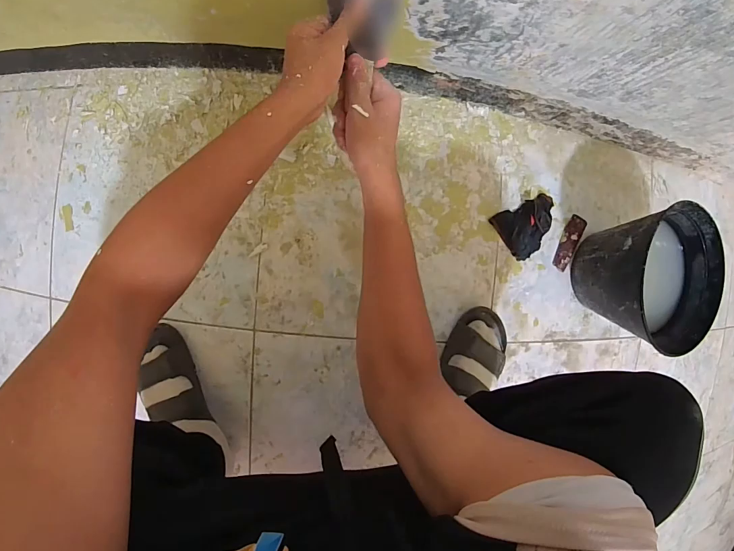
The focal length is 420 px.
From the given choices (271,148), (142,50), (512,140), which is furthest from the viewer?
(512,140)

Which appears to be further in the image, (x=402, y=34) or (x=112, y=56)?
(x=112, y=56)

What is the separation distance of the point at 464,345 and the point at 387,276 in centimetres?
26.6

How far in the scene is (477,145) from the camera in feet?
2.194

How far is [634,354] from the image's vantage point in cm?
75.4

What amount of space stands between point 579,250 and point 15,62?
1.121m

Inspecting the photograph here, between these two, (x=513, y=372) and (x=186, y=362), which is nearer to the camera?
(x=186, y=362)

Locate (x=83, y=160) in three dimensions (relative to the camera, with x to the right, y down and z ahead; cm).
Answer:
(-49.4, -18.8, 57.7)

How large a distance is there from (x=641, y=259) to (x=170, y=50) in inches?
29.97

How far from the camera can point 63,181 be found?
0.573m

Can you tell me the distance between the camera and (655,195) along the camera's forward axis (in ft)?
2.421

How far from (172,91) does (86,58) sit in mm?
189

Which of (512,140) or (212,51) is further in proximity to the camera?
(512,140)

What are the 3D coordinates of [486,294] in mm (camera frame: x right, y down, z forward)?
(204, 35, 691)

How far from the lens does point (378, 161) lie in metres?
0.432

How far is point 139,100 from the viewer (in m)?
0.579

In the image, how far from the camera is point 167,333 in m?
0.593

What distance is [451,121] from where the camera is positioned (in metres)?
0.658

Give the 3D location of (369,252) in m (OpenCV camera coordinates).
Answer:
(0.003, -0.025, 0.460)

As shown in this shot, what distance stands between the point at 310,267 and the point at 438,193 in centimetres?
24.1

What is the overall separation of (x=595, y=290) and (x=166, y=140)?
75.7 centimetres

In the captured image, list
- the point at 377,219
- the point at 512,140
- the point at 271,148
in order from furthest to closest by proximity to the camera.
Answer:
the point at 512,140, the point at 377,219, the point at 271,148

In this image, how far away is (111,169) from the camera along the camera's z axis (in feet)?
1.926
